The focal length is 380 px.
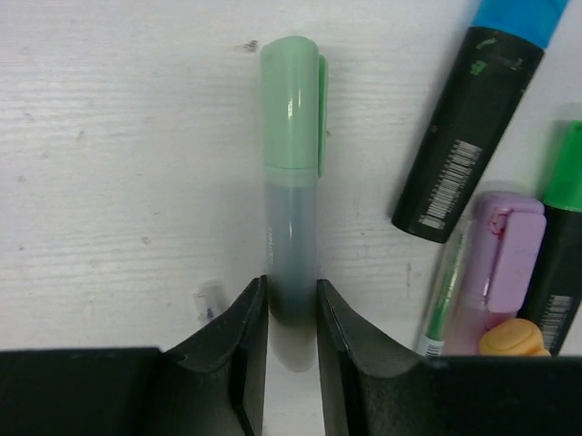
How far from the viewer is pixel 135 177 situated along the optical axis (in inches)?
5.63

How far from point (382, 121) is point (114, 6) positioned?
0.332 ft

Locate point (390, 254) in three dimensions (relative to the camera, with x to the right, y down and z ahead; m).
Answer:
(0.041, 0.015, 0.154)

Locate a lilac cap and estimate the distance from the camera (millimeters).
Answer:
(506,251), 140 millimeters

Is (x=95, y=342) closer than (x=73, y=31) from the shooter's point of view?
No

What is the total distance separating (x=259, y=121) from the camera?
0.139 meters

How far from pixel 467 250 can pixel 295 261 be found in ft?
0.234

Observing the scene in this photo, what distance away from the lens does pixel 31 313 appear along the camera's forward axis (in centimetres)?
15.6

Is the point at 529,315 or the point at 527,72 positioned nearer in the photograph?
the point at 527,72

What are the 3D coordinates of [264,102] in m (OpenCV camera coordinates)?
(-0.008, -0.037, 0.122)

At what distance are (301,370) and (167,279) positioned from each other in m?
0.066

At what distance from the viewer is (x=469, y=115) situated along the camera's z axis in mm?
128

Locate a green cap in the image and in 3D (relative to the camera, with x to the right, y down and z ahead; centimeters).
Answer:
(573,171), at (10.4, -1.7, 13.6)

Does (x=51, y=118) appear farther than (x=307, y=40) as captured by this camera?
Yes

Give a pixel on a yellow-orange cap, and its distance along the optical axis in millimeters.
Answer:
(511, 341), 138 millimeters

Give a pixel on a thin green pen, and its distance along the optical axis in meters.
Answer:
(446, 294), 0.156 meters

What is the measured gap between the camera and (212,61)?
0.133 meters

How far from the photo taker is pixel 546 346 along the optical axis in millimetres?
150

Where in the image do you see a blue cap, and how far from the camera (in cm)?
(521, 8), 11.9 cm

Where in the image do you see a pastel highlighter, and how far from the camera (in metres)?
(289, 236), 0.126 metres

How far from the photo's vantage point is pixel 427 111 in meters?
0.140

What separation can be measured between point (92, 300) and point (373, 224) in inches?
4.74

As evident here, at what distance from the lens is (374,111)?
13.9cm
